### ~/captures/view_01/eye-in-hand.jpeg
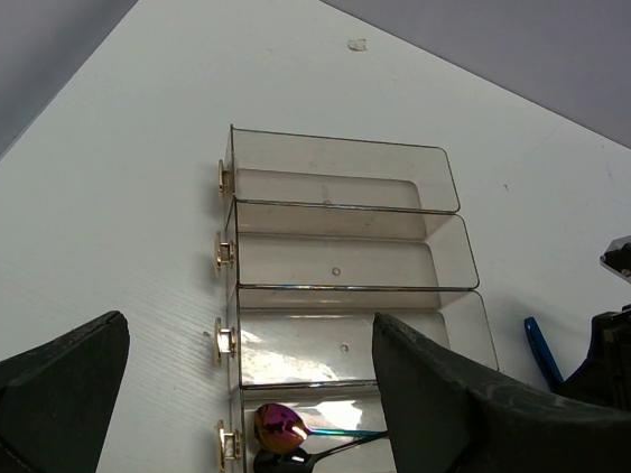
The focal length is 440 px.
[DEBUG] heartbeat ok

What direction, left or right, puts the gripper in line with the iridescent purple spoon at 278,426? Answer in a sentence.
To bring the tool in line with the iridescent purple spoon at 278,426, nudge it right.
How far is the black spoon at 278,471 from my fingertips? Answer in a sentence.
The gap between the jaw tips and the black spoon at 278,471 is about 232 mm.
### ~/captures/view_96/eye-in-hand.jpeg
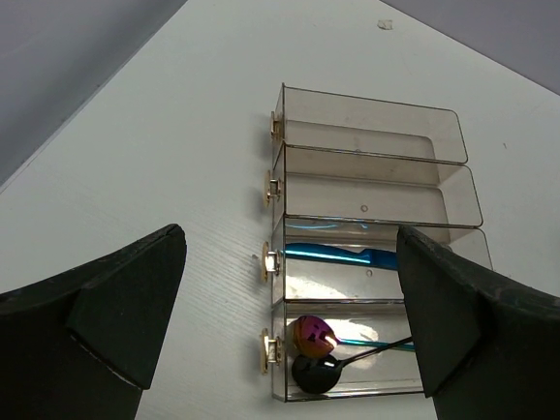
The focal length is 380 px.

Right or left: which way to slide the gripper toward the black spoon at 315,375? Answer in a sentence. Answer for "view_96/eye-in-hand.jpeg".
To line up with the black spoon at 315,375, the gripper must shift right.
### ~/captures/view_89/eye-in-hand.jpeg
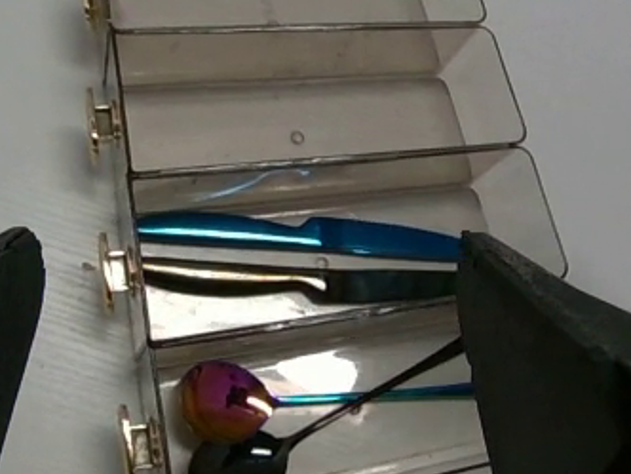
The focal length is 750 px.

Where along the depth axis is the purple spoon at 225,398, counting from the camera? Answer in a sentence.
The purple spoon at 225,398 has a depth from the camera of 353 mm.
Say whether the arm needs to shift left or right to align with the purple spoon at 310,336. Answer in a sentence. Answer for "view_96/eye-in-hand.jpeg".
Aligning the TCP with the purple spoon at 310,336 requires a shift to the right.
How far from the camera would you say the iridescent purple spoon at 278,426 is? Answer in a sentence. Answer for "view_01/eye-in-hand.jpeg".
The iridescent purple spoon at 278,426 is at a depth of 348 mm.
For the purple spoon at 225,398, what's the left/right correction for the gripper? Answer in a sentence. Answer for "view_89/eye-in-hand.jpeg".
Centering the tool tip on the purple spoon at 225,398 calls for a sideways translation of 18 mm to the left.
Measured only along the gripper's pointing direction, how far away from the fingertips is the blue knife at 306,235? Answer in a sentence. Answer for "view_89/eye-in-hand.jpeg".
For the fingertips to be even with the blue knife at 306,235, the arm must advance 156 mm.
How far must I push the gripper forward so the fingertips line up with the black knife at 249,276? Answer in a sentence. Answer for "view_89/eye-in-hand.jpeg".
Looking down the gripper's axis, the fingertips are behind the black knife at 249,276 by 129 mm.
